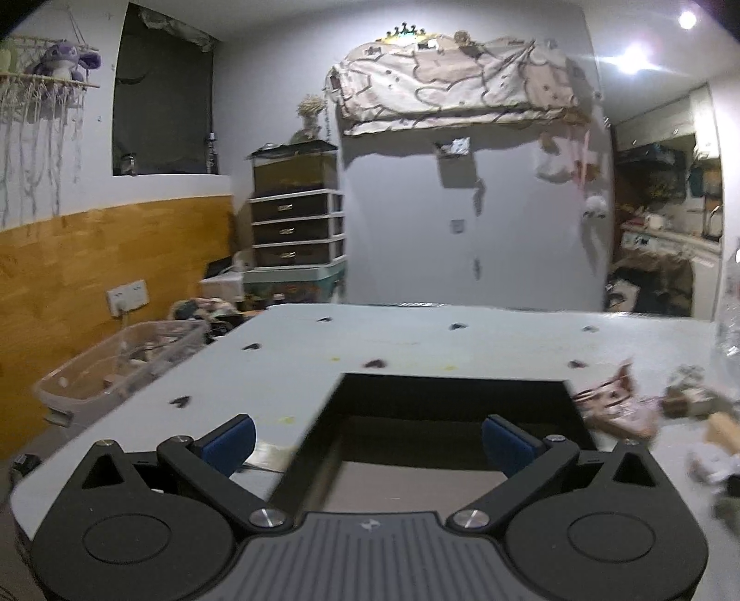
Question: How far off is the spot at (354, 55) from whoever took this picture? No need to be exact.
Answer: Along the camera's viewing axis, the spot at (354, 55) is 109 centimetres out.

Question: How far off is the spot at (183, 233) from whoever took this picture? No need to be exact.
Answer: Along the camera's viewing axis, the spot at (183, 233) is 117 centimetres out.

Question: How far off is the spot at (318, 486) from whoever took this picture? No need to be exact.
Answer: Along the camera's viewing axis, the spot at (318, 486) is 23 centimetres out.

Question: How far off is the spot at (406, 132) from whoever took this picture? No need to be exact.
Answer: Along the camera's viewing axis, the spot at (406, 132) is 118 centimetres out.

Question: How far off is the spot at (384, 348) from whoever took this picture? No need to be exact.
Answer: Along the camera's viewing axis, the spot at (384, 348) is 52 centimetres out.

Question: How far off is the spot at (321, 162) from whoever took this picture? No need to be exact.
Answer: Along the camera's viewing axis, the spot at (321, 162) is 115 centimetres out.

